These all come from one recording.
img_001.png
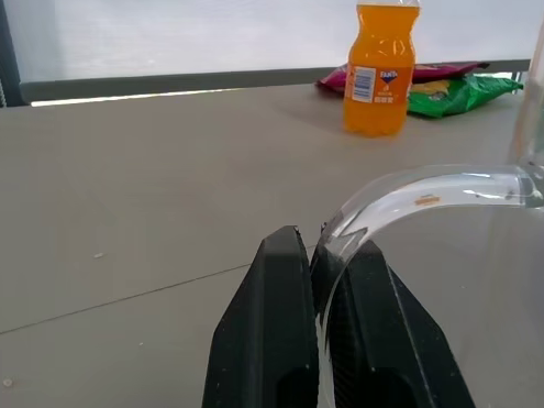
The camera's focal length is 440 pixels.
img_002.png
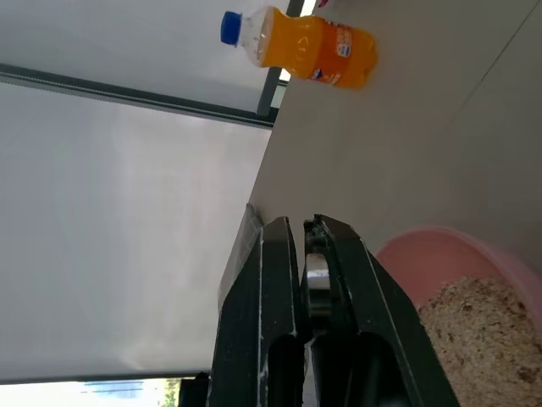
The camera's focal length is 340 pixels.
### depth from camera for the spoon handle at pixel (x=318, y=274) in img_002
about 0.064 meters

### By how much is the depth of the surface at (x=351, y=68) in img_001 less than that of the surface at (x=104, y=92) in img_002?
0.326 meters

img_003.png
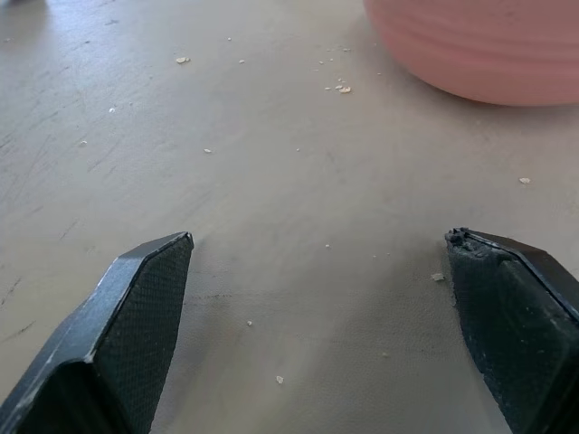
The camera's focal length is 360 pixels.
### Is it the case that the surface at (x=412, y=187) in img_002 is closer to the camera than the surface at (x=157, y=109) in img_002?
yes

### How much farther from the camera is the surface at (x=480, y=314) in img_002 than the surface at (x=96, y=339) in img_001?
0.026 meters

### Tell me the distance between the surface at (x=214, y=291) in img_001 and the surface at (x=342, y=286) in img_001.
about 0.129 meters

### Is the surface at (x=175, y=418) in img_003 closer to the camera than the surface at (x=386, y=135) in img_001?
yes

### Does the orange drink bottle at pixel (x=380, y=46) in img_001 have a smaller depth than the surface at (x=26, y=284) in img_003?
no

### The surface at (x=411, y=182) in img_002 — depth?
about 0.283 meters

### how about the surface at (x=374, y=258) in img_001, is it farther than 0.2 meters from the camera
no

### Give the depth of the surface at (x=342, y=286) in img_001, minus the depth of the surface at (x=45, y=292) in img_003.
-0.033 meters

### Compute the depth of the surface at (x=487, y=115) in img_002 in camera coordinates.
about 0.223 meters

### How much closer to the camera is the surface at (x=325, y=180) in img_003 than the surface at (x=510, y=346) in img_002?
0.051 meters

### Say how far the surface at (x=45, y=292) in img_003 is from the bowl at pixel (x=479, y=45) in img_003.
about 0.153 meters

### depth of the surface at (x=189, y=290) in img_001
about 0.194 meters

